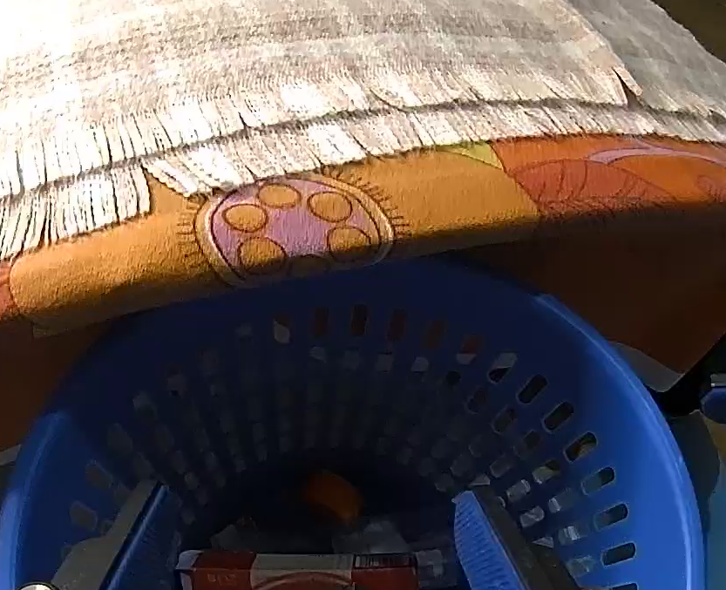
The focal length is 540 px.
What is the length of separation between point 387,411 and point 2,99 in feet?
0.853

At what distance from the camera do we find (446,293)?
0.227 metres

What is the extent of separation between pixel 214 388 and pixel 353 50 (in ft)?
0.541

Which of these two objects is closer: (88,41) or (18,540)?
(18,540)

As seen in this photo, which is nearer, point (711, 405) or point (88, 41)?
point (711, 405)

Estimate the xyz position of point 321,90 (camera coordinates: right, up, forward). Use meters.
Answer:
(-0.014, 0.075, 0.185)

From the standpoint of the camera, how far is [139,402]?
0.659 feet

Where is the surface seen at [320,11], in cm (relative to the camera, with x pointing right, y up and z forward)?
(-1.6, 12.8, 21.7)

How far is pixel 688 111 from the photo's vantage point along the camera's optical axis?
0.255 metres

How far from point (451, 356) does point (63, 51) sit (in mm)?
225

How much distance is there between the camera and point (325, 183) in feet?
0.534

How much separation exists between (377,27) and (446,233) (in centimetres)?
11.5

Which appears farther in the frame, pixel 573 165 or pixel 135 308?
pixel 573 165

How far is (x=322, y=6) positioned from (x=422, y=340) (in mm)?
164

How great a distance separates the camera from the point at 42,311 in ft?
0.409

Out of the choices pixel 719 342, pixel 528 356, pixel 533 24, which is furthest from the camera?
pixel 719 342

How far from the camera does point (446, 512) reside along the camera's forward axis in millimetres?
350

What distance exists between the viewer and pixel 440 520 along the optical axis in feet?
1.158

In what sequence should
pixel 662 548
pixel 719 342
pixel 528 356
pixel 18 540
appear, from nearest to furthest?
pixel 18 540 → pixel 662 548 → pixel 528 356 → pixel 719 342

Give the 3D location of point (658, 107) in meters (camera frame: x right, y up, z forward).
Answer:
(0.158, 0.103, 0.243)

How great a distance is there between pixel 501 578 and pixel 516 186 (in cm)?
13.0

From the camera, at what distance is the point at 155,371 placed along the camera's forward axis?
0.654ft

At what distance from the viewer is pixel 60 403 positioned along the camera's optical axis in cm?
16.0
